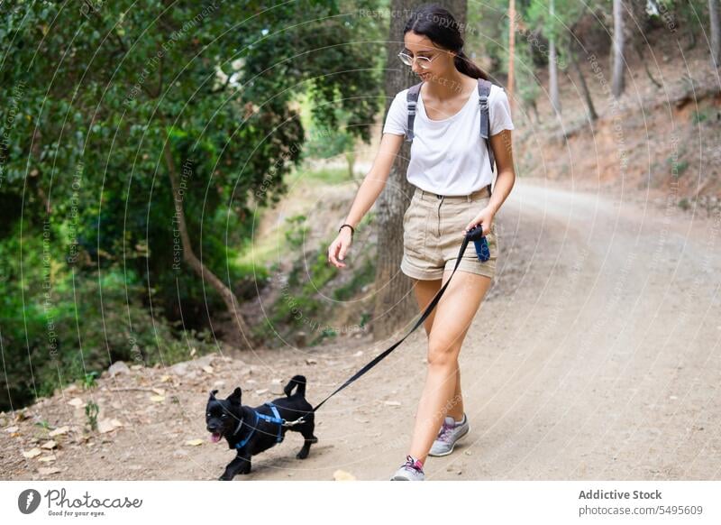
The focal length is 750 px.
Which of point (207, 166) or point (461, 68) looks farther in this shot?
point (207, 166)

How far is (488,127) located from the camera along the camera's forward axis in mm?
3561

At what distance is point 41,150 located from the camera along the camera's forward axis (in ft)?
28.4

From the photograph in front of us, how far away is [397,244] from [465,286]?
3.41m

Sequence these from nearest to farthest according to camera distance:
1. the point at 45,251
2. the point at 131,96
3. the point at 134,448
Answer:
the point at 134,448 → the point at 131,96 → the point at 45,251

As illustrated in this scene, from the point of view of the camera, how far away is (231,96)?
8797mm

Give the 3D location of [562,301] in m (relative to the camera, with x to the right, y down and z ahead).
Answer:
(1.96, 0.38, 7.28)

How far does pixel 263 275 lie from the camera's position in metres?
15.8

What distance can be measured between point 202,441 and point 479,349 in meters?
2.52

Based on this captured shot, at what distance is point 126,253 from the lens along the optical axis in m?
12.8

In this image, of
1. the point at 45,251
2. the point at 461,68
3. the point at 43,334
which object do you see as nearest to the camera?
the point at 461,68

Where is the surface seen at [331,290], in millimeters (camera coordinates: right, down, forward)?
(-458, 444, 11750)

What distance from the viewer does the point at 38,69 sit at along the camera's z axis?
7.68 m

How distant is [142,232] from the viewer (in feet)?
42.1

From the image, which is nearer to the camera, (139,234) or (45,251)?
(45,251)

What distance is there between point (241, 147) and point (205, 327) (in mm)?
3519

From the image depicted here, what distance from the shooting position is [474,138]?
3578mm

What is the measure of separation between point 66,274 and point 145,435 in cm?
909

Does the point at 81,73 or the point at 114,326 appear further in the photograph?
the point at 114,326

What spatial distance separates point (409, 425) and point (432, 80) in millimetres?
2328

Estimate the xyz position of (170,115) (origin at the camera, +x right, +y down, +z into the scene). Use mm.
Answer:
(-2178, -1681, 8625)

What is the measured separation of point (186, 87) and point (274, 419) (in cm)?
532

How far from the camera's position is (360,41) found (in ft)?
33.4
